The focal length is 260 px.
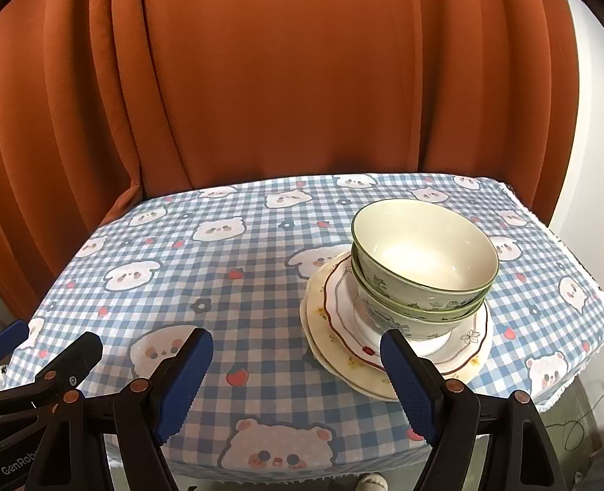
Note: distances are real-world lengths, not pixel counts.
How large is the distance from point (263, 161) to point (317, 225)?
10.17 inches

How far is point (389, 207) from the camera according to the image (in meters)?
0.23

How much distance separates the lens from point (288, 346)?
261 millimetres

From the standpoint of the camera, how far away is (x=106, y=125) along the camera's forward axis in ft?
1.66

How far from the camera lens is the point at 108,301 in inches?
12.40

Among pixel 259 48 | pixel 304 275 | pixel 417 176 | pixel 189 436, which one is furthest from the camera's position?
pixel 417 176

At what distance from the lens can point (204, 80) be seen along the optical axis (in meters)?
0.46

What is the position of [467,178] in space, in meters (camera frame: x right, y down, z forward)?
(0.472, -0.201, 0.618)

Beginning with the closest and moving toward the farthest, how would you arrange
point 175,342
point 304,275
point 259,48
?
point 175,342, point 304,275, point 259,48

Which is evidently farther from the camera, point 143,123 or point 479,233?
point 143,123

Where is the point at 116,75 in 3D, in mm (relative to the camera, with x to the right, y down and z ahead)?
(-413, -399, 380)

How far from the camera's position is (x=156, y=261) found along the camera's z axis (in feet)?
1.28

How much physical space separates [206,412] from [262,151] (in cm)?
54.9

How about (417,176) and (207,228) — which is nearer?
(207,228)

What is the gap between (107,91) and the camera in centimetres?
38.3

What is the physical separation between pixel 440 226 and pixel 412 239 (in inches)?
1.26

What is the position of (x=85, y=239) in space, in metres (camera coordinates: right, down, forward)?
(-0.637, -0.031, 0.571)

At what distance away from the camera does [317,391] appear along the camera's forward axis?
0.22 m

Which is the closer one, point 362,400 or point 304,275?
point 362,400

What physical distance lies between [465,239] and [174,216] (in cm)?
53.7

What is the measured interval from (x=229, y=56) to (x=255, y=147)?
0.23 metres

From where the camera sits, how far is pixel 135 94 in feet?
1.38

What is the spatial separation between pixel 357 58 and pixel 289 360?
586 mm
